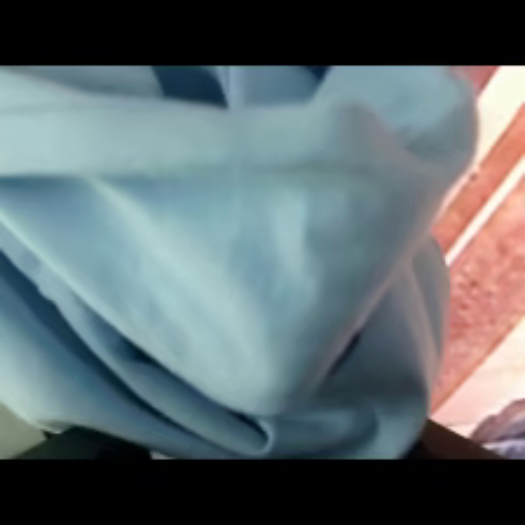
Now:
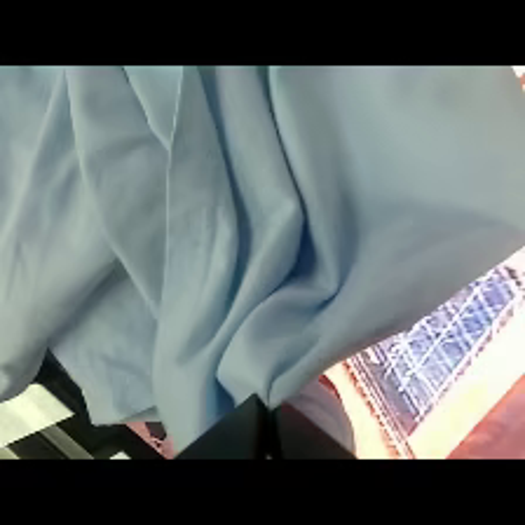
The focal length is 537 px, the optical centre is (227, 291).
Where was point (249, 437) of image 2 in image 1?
on the gripper
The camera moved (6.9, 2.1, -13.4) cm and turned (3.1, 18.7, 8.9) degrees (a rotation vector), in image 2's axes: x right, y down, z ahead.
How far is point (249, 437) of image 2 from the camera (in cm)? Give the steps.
Same point in image 1: it moves with the camera, so can't triangulate
Estimated depth ≈ 12.8 cm
